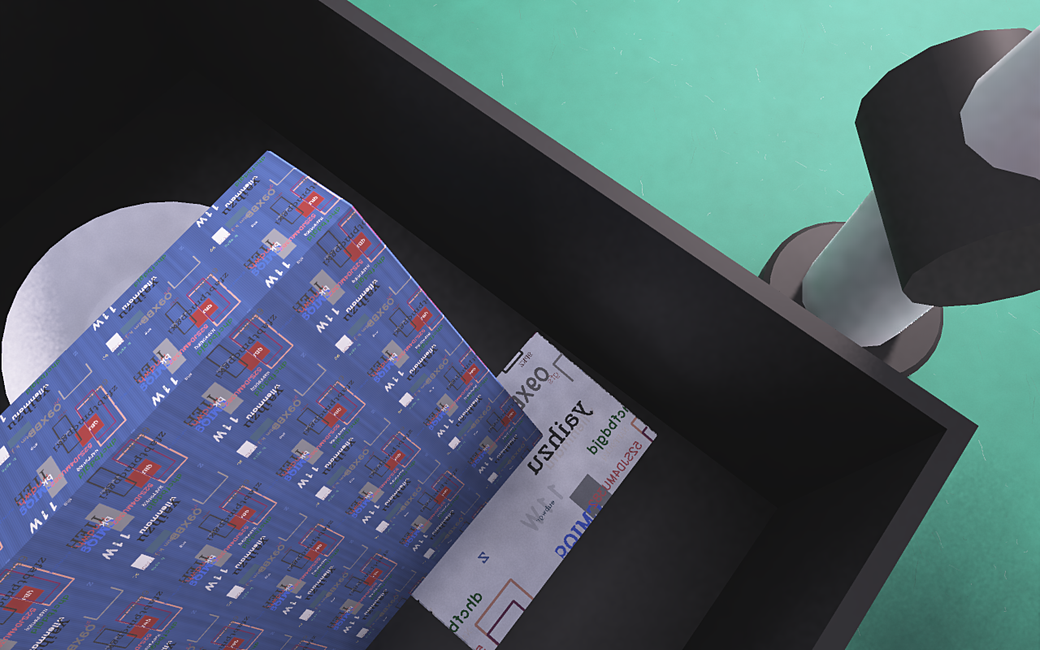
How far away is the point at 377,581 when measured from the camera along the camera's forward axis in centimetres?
37.1

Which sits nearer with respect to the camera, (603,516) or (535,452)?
(535,452)

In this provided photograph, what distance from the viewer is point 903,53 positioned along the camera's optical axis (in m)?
0.661

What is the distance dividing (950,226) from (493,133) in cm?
22.0

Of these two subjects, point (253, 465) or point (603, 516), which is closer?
point (253, 465)

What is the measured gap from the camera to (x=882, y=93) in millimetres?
394

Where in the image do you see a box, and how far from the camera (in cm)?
[535,497], 44.9 cm

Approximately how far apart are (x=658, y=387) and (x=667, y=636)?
0.518ft

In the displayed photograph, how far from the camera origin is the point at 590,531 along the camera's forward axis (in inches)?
19.91

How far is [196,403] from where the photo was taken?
246 millimetres

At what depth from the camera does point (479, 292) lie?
57.0 centimetres

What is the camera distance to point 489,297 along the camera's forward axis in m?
0.569

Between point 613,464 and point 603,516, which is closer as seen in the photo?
point 613,464

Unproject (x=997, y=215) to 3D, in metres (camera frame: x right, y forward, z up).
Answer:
(0.212, 0.338, 0.049)

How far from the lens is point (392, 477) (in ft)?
1.114

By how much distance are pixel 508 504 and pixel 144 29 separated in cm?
45.8

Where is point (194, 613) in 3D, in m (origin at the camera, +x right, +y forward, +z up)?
(-0.125, 0.292, -0.111)

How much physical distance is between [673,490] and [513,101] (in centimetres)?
34.2
